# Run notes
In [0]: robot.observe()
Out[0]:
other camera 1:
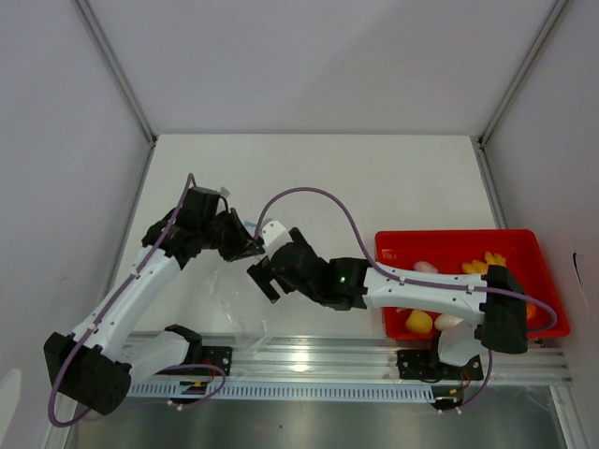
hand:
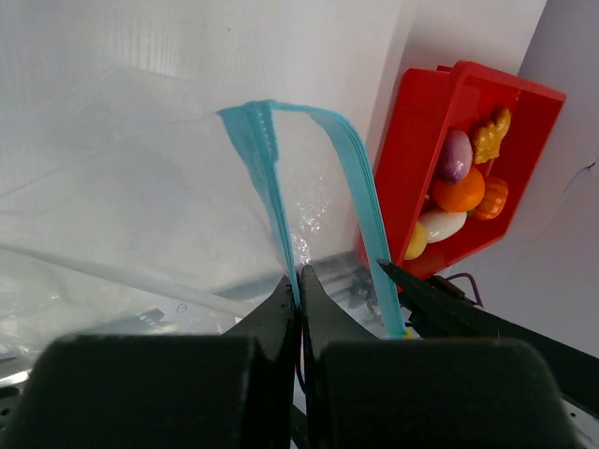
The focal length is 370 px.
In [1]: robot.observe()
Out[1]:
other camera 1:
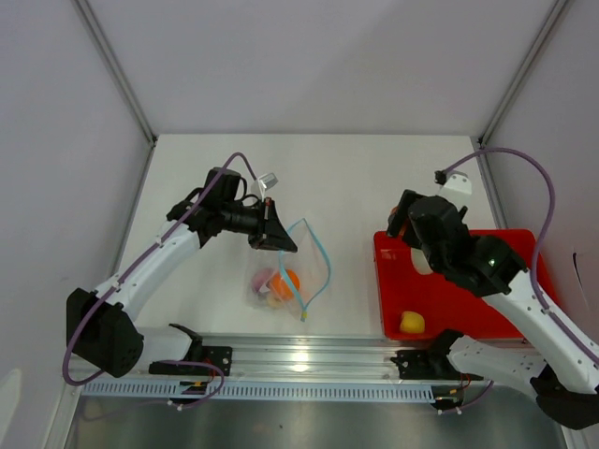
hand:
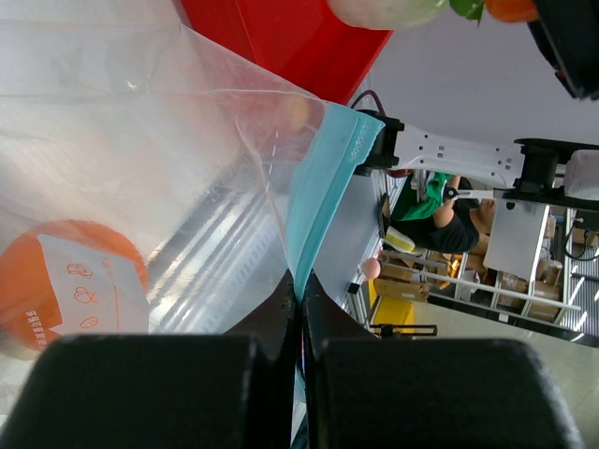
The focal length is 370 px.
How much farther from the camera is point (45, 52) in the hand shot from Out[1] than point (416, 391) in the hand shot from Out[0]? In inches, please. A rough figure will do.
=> 9
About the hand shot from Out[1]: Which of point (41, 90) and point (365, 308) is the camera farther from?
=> point (365, 308)
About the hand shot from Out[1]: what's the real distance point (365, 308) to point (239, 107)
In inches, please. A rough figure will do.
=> 29
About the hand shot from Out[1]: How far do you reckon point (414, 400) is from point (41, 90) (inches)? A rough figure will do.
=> 12
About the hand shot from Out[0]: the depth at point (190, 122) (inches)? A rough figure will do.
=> 11
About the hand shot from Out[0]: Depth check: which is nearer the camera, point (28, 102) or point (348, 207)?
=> point (28, 102)
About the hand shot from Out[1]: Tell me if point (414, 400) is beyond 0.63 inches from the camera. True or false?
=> true
